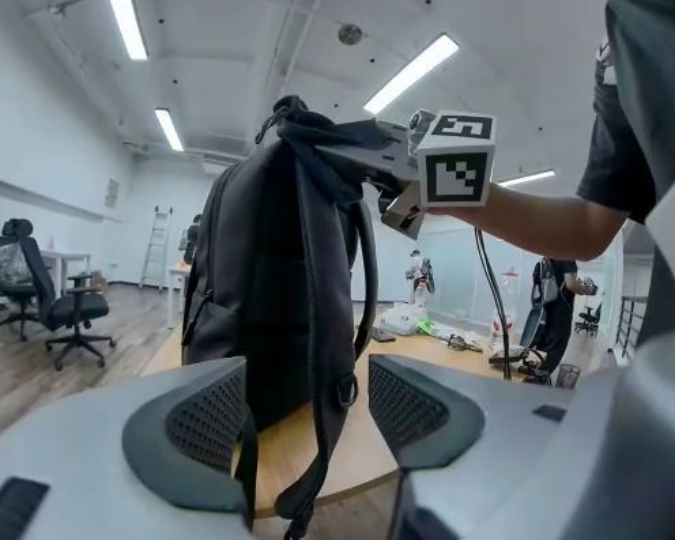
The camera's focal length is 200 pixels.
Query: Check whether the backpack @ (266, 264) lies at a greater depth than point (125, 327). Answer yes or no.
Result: no
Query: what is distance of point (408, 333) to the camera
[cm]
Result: 83.1
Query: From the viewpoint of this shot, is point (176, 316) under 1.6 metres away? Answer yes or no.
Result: no
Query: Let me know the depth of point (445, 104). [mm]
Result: 2532
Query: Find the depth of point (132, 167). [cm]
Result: 291.4
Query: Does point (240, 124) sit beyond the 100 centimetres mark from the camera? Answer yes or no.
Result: yes
